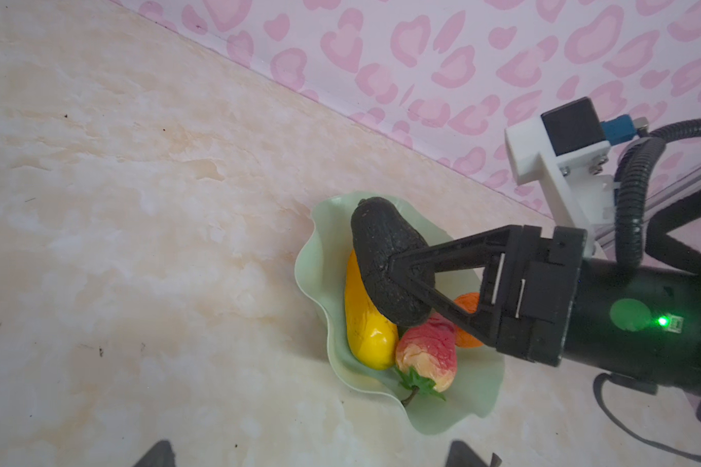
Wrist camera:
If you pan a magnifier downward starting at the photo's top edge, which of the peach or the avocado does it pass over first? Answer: The avocado.
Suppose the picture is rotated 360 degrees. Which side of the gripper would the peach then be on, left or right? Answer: Right.
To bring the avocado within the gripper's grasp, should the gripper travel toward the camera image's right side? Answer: Yes.
